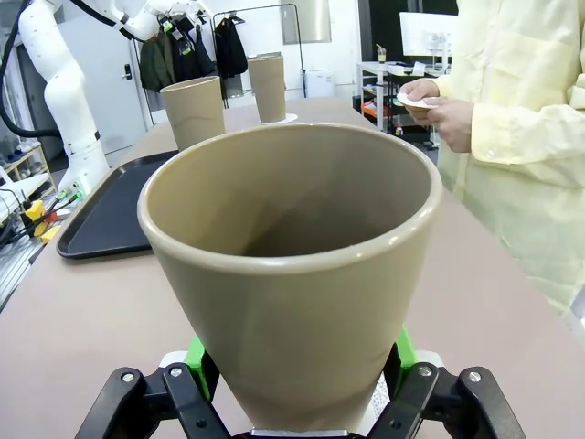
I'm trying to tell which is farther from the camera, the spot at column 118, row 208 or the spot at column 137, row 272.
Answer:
Comparing the spot at column 118, row 208 with the spot at column 137, row 272, the object at greater depth is the spot at column 118, row 208.
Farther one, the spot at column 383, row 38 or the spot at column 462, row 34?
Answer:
Looking at the spot at column 383, row 38 and the spot at column 462, row 34, the one further back is the spot at column 383, row 38.
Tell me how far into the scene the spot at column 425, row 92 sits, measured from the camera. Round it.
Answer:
Along the camera's viewing axis, the spot at column 425, row 92 is 53 cm out.
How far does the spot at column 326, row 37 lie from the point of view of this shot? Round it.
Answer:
The estimated depth of the spot at column 326, row 37 from the camera is 370 cm.
